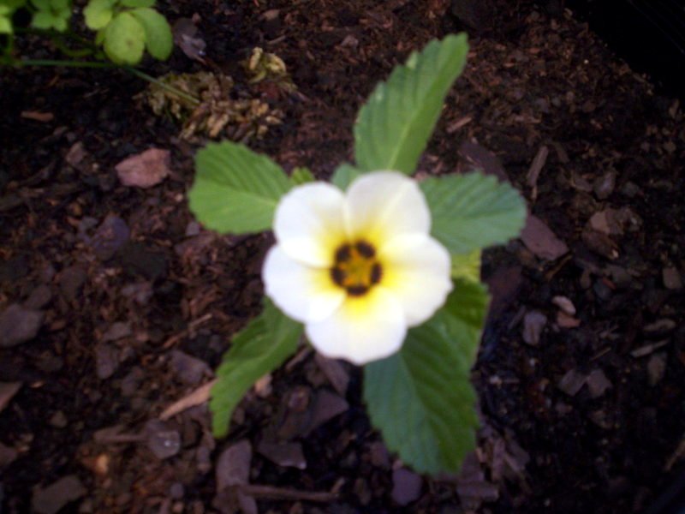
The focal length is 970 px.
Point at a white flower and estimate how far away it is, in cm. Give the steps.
Location: (356, 264)
Edge pixels: (348, 188), (373, 360)
Size in pixels = sqrt((373 - 348)^2 + (360 - 188)^2) = 174 px
Real size: about 4.3 cm
Distance = focal length * real size / size in pixels = 970 * 4.3 / 174 = 24.0 cm
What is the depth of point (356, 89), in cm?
37.8
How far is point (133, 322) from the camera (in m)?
0.325
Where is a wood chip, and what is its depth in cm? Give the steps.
Location: (188, 401)
Edge pixels: (159, 418), (216, 381)
Size in pixels = sqrt((216 - 159)^2 + (418 - 381)^2) = 68 px
Real size: about 2.2 cm
Distance = focal length * real size / size in pixels = 970 * 2.2 / 68 = 31.4 cm
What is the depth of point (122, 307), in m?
0.327
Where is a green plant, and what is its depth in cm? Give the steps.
Location: (370, 264)
Edge pixels: (373, 92), (390, 449)
Size in pixels = sqrt((390 - 373)^2 + (449 - 92)^2) = 357 px
Real size: about 9.3 cm
Distance = focal length * real size / size in pixels = 970 * 9.3 / 357 = 25.3 cm
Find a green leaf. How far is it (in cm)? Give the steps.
Location: (431, 385)
Edge pixels: (408, 464), (461, 281)
Size in pixels = sqrt((461 - 408)^2 + (464 - 281)^2) = 191 px
Real size: about 5.0 cm
Distance = focal length * real size / size in pixels = 970 * 5.0 / 191 = 25.4 cm
